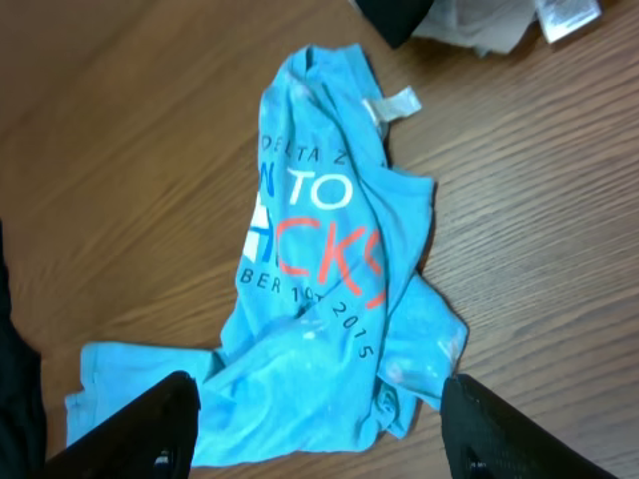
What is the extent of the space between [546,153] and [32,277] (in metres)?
0.683

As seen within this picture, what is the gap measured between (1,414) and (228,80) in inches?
22.44

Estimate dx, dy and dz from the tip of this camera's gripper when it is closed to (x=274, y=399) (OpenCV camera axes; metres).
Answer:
(-0.042, 0.117, 0.313)

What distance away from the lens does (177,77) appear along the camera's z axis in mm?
535

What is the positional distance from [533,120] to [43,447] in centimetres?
71.6

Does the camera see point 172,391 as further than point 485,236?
No

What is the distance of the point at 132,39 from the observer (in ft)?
1.903

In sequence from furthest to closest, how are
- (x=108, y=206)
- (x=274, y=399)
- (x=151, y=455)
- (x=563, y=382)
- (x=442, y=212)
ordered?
1. (x=108, y=206)
2. (x=274, y=399)
3. (x=442, y=212)
4. (x=563, y=382)
5. (x=151, y=455)

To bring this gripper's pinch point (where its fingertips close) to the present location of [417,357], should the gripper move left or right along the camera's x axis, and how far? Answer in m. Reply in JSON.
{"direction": "right", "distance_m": 0.081}

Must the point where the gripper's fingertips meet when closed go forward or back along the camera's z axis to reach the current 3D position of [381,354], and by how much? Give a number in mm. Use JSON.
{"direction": "forward", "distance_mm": 270}

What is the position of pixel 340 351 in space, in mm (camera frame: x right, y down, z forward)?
(18, 97, 373)

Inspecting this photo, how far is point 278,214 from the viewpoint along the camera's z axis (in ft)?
1.341

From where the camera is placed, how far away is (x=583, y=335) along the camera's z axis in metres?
0.323

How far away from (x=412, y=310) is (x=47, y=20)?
567 mm

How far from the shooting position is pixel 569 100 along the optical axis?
13.41 inches

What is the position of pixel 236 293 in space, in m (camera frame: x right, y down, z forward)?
(-0.090, 0.058, 0.468)

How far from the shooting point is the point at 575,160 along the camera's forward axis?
0.335 metres

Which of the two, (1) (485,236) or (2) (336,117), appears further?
(2) (336,117)

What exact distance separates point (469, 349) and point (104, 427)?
33.8 cm

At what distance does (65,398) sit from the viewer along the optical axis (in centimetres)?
56.3

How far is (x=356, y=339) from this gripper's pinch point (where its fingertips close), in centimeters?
28.2

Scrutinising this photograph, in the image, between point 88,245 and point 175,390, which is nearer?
point 175,390

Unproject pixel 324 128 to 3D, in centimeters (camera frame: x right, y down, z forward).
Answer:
(0.5, -10.6, 41.2)

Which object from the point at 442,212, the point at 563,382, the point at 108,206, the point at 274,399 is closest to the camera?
the point at 563,382

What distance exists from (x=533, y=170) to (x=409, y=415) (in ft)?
0.738

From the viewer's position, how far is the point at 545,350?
33.4 cm

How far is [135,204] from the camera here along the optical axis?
549mm
